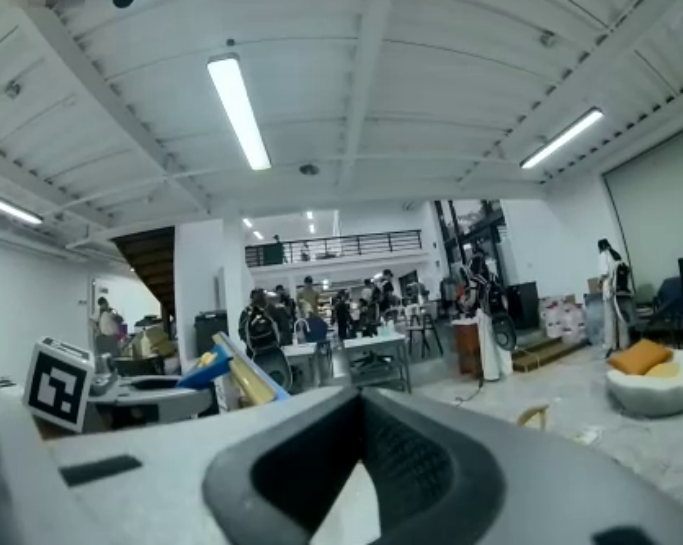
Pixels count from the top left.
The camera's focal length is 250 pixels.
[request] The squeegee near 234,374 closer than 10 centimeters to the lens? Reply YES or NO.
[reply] NO
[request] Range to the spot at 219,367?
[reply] Around 27.2 centimeters
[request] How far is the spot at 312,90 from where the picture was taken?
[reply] Around 170.5 centimeters
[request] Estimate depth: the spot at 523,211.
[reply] Around 421.8 centimeters
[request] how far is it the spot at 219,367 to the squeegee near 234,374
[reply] Around 2.7 centimeters
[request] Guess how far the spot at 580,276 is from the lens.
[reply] Around 309.0 centimeters
